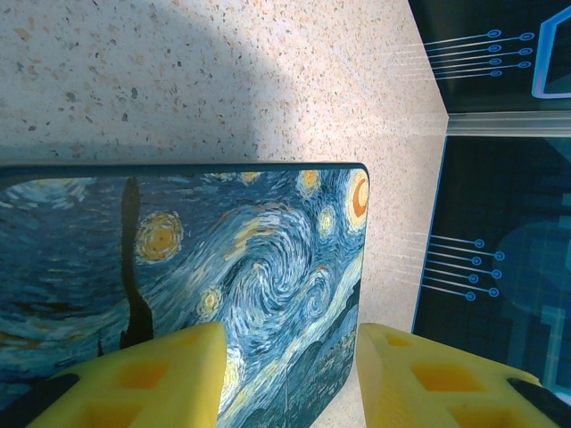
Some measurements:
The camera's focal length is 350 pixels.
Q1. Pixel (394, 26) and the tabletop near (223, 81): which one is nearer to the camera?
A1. the tabletop near (223, 81)

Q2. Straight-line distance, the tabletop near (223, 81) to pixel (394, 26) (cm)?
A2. 30.1 cm

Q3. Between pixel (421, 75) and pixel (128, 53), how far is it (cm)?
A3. 48.3 cm

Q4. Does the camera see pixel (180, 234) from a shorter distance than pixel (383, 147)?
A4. yes

